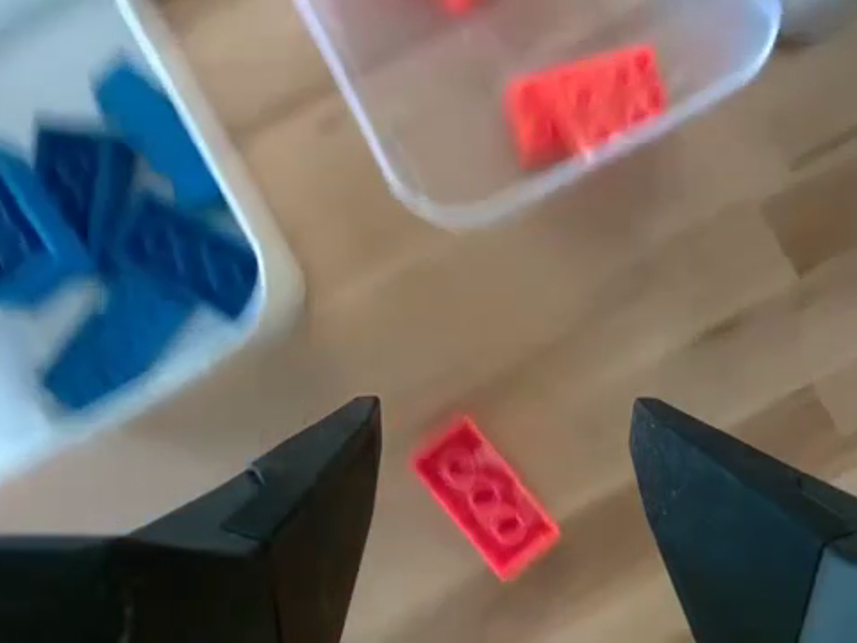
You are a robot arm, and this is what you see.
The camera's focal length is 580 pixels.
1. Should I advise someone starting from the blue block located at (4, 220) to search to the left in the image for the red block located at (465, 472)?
No.
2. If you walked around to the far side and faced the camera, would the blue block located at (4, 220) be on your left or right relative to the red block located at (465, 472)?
Right.
